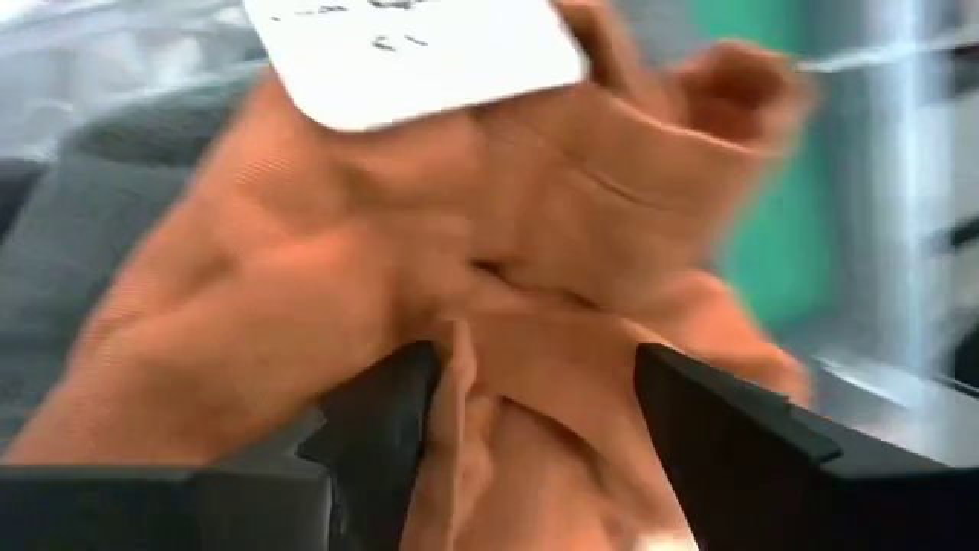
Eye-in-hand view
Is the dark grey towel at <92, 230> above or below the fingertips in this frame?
above
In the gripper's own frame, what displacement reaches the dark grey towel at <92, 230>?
left by 109 mm, up by 25 mm, forward by 19 mm
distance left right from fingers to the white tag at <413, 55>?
left by 25 mm
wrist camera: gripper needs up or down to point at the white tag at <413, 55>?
up
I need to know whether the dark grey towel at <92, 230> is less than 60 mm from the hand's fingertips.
no
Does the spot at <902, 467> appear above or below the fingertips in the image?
below
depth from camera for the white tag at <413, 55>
86 mm
